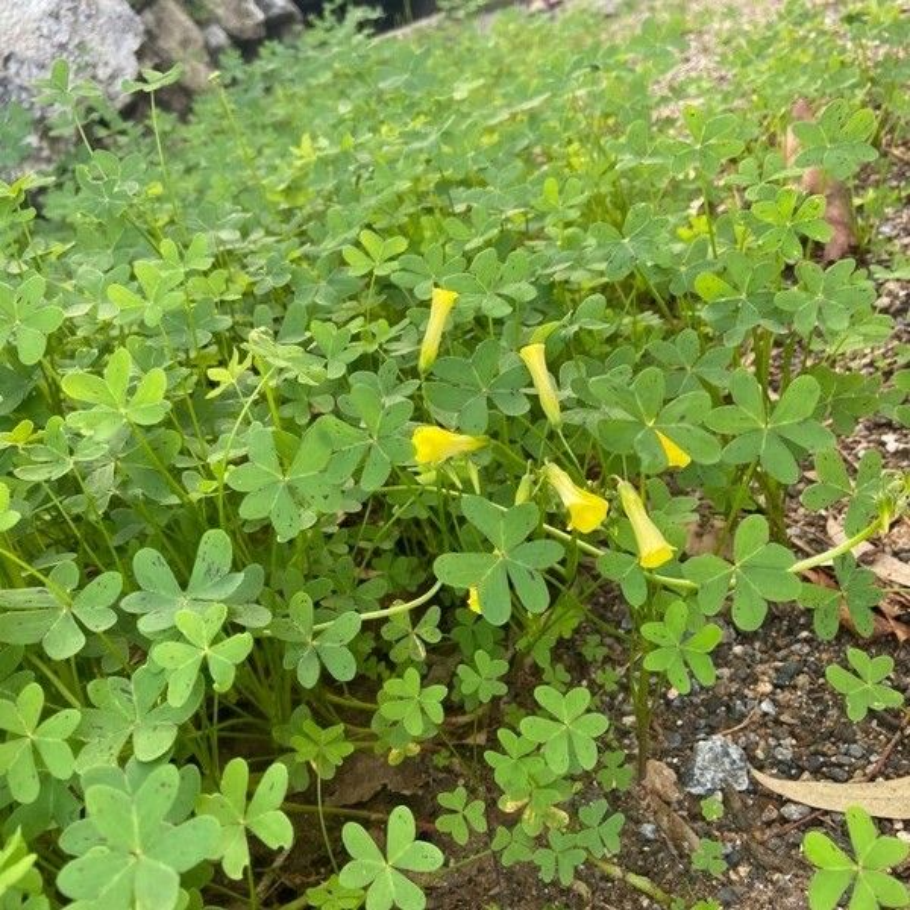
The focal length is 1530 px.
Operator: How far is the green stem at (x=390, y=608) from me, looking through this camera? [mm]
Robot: That's 527 mm.
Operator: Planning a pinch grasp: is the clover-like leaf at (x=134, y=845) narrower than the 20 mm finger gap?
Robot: nope
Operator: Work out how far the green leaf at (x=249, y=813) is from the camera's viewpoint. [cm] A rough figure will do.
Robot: Around 45 cm.
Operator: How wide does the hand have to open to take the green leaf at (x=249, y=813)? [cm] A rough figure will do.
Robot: About 3 cm across.
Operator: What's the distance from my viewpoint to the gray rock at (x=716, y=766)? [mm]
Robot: Around 549 mm.
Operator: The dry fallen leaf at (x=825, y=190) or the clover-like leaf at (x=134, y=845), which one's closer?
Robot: The clover-like leaf.
